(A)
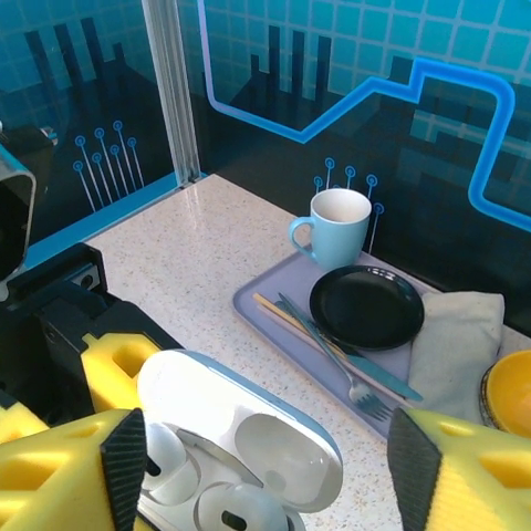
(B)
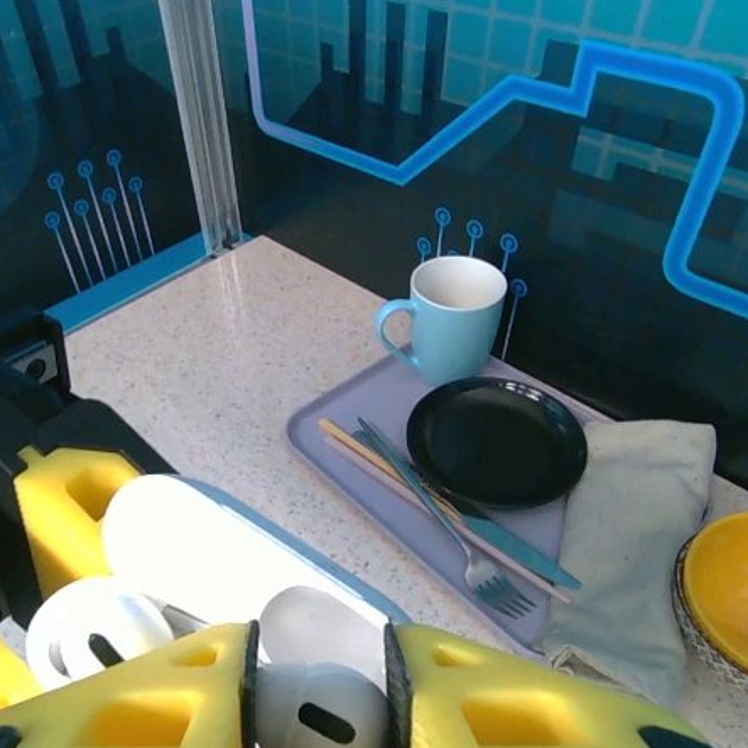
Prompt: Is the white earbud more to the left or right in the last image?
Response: left

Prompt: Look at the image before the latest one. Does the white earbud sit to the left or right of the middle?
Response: left

